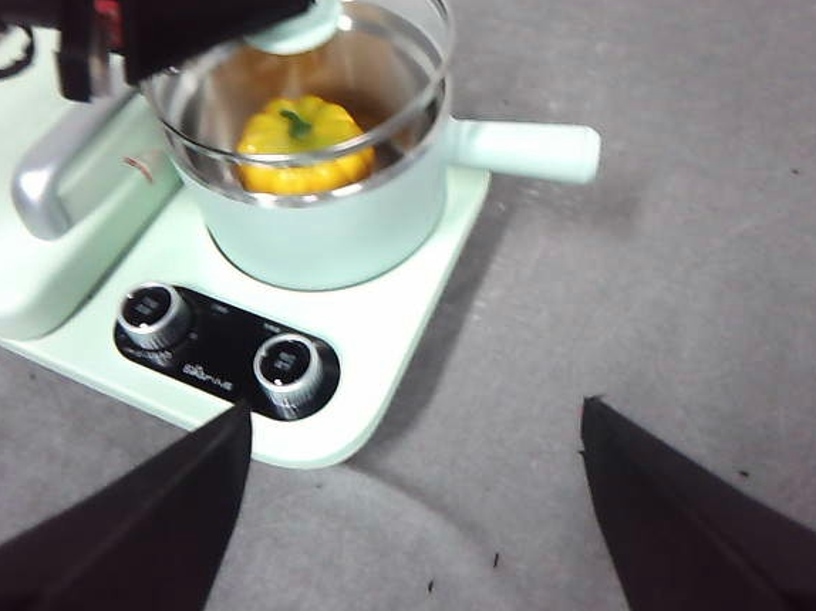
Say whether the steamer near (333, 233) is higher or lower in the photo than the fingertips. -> higher
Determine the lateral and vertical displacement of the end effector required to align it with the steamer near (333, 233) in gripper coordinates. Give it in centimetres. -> left: 4.2 centimetres and down: 3.1 centimetres
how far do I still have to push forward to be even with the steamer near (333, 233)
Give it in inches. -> 8.3 inches
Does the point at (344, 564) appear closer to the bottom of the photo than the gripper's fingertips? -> yes
